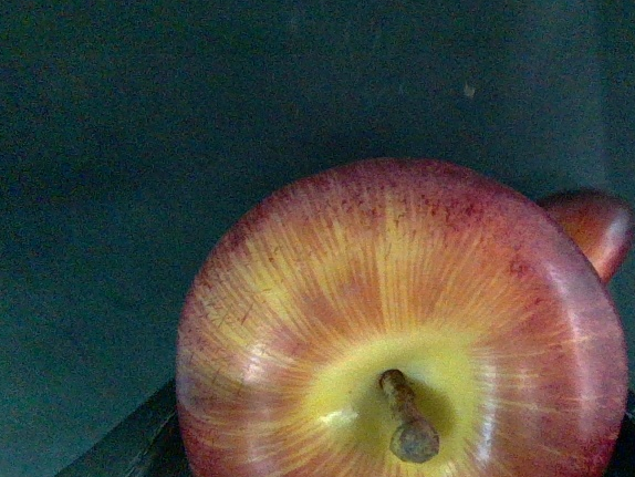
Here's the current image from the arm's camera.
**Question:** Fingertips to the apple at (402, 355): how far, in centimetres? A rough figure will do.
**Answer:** 4 cm

